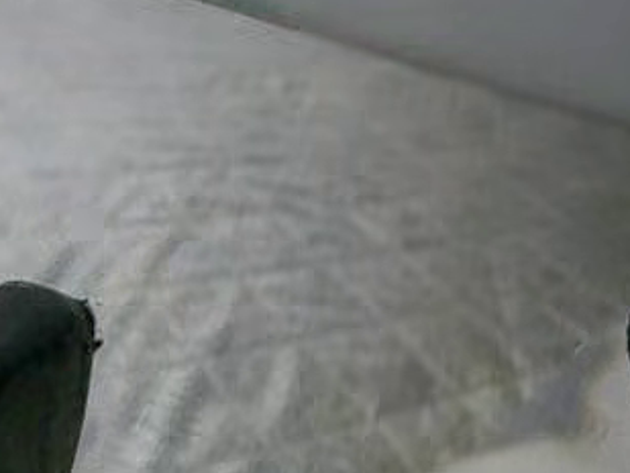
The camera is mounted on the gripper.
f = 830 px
### How far does the camera sit from the surface at (349, 437)?
[1] 117.4 cm
[2] 61.2 cm
[2]

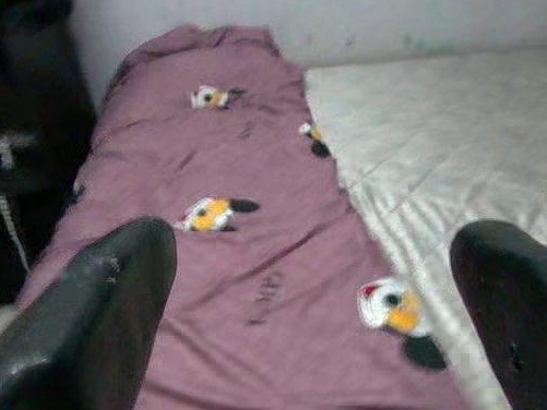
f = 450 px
### How far does the camera sit from the blanket at (232, 224)?
[1] 67.0 cm
[2] 17.5 cm
[3] 34.2 cm
[1]

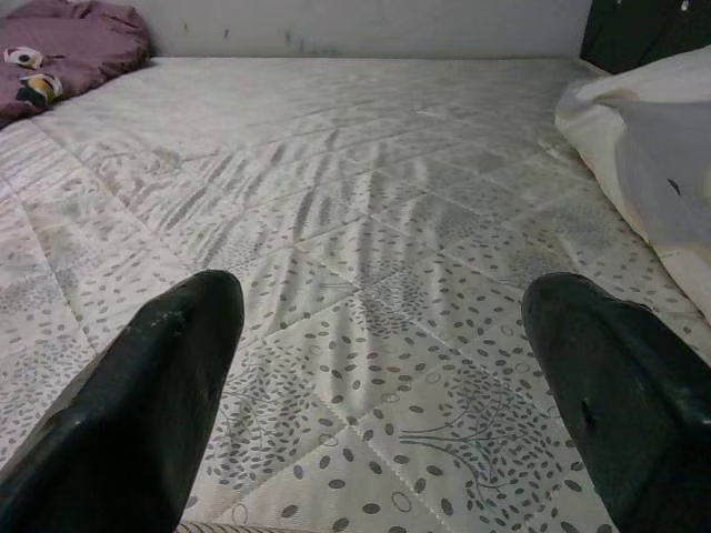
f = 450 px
### How far does the camera sit from the surface at (651, 361)?
[1] 10.6 cm
[2] 6.2 cm
[2]

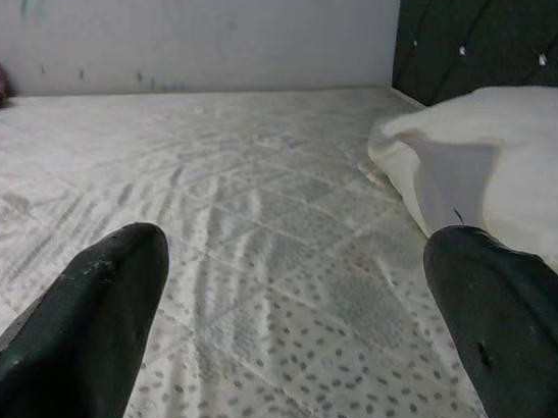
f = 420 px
### How far does the camera sit from the pillow at (495, 170)?
[1] 15.8 cm
[2] 40.6 cm
[3] 65.2 cm
[4] 25.3 cm
[2]

